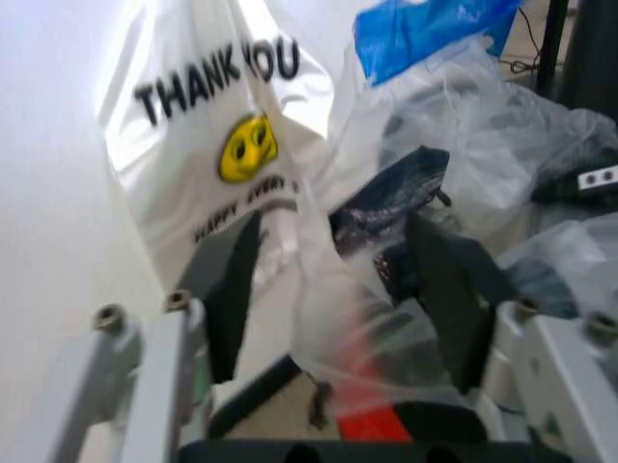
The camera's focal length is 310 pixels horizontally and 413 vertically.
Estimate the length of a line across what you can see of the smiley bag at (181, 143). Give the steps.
Physical size ≈ 23.9 cm
Edge pixels: (105, 141), (321, 148)
Size in pixels = √((321 − 105)² + (148 − 141)²) = 216 px
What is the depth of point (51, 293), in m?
0.36
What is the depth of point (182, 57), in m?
0.35
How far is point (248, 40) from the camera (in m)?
0.36
